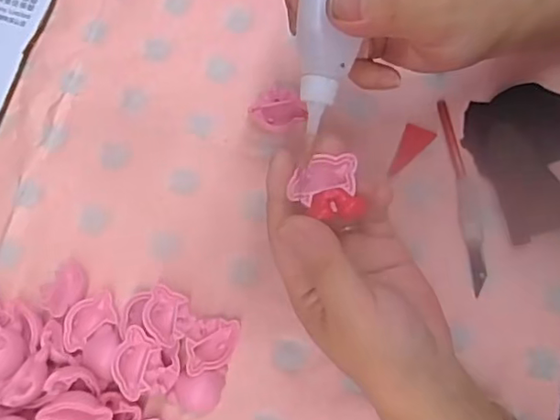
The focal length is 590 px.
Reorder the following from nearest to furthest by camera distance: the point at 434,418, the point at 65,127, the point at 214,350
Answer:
1. the point at 434,418
2. the point at 214,350
3. the point at 65,127

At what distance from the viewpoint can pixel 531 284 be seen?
1.140 ft

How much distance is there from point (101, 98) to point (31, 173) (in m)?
0.07

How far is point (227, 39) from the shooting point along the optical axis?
389 mm

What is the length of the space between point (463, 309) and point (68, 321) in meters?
0.23

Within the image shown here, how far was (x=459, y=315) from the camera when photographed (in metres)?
0.35

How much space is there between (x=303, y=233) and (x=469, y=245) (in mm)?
143

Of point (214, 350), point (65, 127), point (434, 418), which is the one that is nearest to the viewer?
point (434, 418)

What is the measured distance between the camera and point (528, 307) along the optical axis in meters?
0.34

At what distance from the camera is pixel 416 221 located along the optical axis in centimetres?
35.4

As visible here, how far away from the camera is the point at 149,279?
0.36 m

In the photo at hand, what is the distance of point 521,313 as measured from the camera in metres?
0.34

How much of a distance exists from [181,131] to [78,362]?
15.2cm

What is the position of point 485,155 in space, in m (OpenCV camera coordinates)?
(0.128, -0.034, 0.365)

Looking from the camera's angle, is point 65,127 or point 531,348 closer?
point 531,348

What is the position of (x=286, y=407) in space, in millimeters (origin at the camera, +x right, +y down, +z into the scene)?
(4, 113, 336)

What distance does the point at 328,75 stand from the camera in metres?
0.26

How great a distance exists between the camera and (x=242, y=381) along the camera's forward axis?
0.34 m

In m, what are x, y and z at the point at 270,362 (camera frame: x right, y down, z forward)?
(-0.005, 0.089, 0.343)

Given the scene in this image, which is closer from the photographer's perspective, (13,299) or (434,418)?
(434,418)

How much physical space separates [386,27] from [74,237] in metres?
0.23

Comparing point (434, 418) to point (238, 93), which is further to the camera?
point (238, 93)

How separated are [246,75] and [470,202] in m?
0.16
